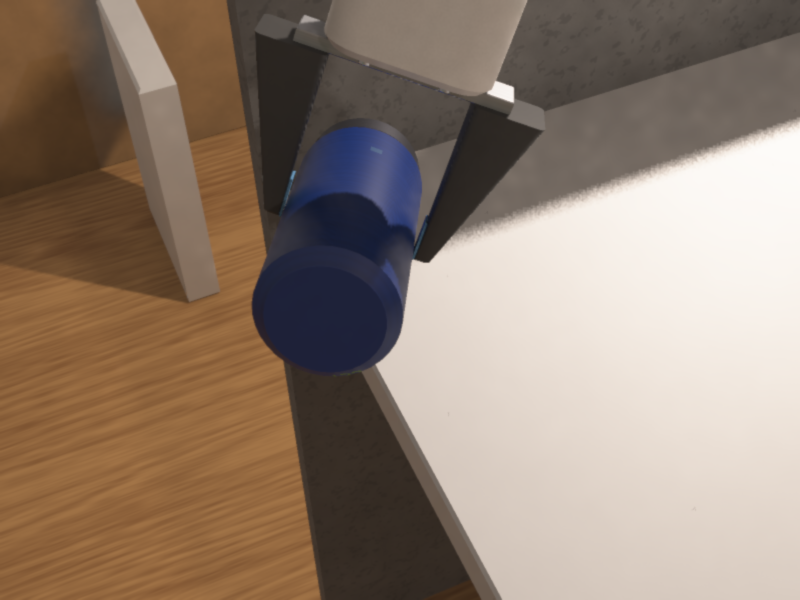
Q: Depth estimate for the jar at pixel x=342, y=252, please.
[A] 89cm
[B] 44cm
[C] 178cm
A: B
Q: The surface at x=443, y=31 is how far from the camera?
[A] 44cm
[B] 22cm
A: A
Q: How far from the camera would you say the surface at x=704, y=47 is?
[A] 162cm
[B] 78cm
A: B
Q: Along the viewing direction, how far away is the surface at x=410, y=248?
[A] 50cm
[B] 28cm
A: A
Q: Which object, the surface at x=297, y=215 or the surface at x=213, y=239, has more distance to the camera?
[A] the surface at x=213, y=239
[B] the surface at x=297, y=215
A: A
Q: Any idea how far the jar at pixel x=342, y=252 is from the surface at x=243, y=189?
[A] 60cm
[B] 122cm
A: B
